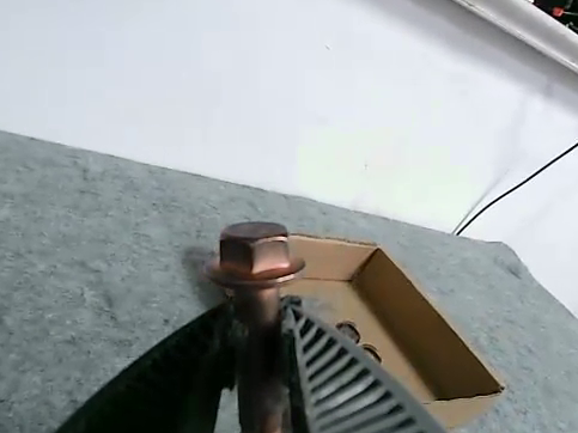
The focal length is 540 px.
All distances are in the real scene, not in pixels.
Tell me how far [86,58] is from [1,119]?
0.267 ft

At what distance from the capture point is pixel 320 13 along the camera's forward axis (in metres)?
0.49

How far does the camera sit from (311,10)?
48.9 cm

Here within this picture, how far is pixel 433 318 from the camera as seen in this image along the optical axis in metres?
0.39

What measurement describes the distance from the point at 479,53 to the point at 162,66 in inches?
14.17

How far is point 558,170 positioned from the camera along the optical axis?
2.612 ft

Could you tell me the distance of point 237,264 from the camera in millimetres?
111

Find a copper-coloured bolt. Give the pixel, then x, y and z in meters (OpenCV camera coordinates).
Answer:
(255, 313), at (-0.007, 0.020, 0.112)

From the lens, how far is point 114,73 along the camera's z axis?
0.43 metres

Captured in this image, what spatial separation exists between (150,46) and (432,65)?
12.19 inches

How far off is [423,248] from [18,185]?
0.46 meters

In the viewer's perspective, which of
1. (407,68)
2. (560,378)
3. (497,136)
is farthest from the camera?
(497,136)

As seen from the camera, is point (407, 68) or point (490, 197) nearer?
point (407, 68)

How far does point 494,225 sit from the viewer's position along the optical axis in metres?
0.80

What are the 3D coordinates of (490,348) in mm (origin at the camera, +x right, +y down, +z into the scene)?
(186, 123, 509)

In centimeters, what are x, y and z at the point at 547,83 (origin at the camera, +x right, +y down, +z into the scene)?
(31.9, -16.4, 69.7)

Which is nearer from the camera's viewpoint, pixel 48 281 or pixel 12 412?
pixel 12 412

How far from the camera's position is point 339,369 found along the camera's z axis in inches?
4.12
